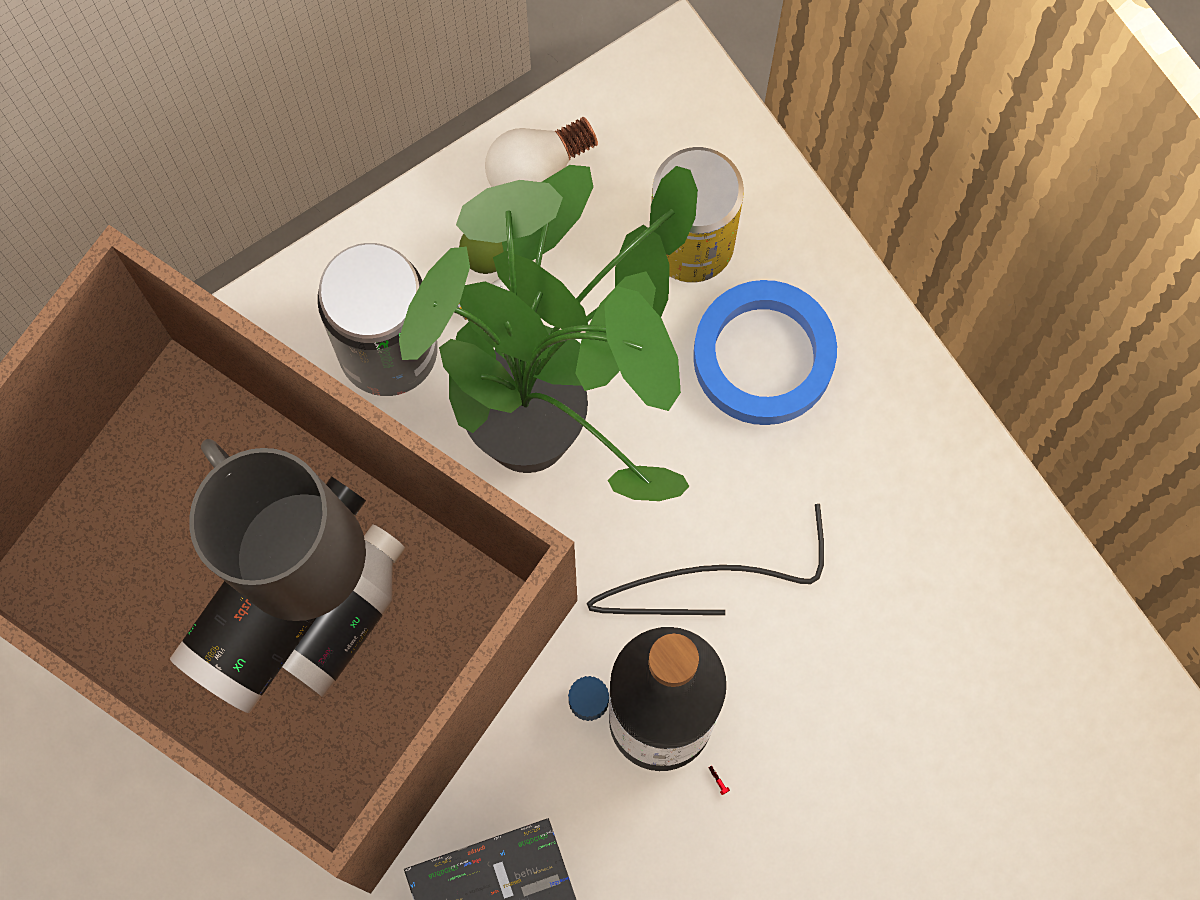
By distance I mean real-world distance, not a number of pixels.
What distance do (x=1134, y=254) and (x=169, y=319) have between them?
2.290 feet

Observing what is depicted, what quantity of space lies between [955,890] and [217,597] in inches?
22.30

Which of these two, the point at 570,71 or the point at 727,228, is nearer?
the point at 727,228

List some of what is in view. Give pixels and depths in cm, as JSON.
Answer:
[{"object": "can", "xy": [712, 213], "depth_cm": 160.7}, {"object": "mug", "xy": [274, 531], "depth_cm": 154.0}]

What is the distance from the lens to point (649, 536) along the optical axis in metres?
1.675

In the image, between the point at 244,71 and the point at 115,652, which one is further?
the point at 244,71

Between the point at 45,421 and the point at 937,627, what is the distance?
663 mm

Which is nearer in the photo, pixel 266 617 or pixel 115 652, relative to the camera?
pixel 266 617

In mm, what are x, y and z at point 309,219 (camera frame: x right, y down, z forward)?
(-317, -252, 2450)

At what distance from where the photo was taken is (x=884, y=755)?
5.370ft

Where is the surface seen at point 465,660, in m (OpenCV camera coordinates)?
(-0.099, 0.155, 1.650)

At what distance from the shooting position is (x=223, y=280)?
2.434 metres

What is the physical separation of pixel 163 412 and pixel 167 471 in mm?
46

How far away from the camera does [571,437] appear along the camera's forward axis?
1.608 metres

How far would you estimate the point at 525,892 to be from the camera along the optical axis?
146.7 centimetres

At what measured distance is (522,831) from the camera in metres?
1.476

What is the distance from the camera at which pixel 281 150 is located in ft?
7.467

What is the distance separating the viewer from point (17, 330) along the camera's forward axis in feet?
7.438
